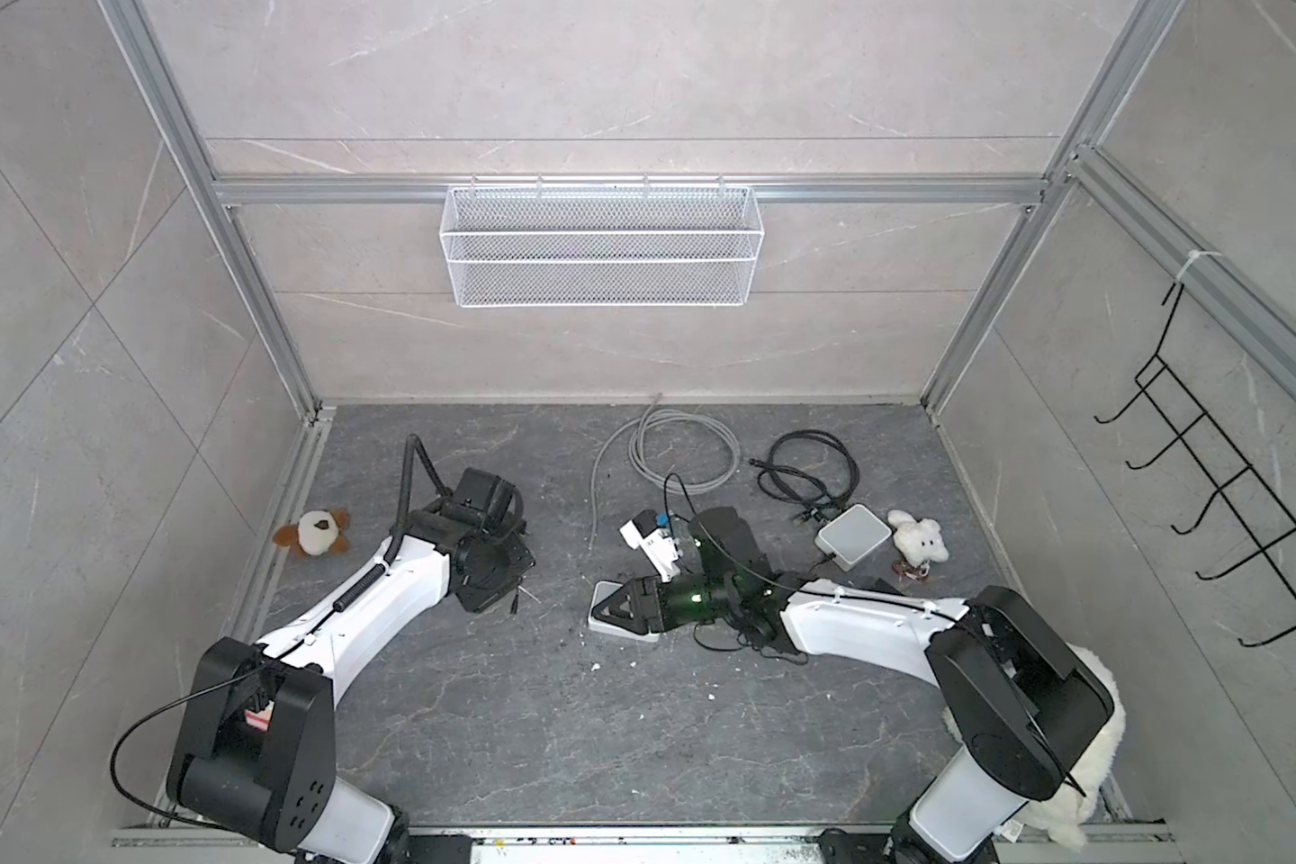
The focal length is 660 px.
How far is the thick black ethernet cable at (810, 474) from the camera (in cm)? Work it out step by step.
Edge pixels: (776, 439), (845, 508)
Physical size: about 17.0 cm
Size in the image = sqrt((845 - 776)^2 + (508 - 439)^2) = 98 px
Depth = focal length * physical size / size in the image = 660 * 17.0 / 98 = 114.5 cm
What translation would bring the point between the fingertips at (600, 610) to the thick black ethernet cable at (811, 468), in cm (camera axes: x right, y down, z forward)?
36.7, -17.9, 28.5
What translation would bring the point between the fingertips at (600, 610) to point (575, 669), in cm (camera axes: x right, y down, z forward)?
-3.4, 9.5, 6.1
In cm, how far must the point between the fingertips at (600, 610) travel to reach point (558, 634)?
12.3
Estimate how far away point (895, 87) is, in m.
0.85
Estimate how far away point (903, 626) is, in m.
0.54
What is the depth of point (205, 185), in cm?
91.3
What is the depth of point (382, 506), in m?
1.08
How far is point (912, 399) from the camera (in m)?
1.28
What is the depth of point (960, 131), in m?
0.90
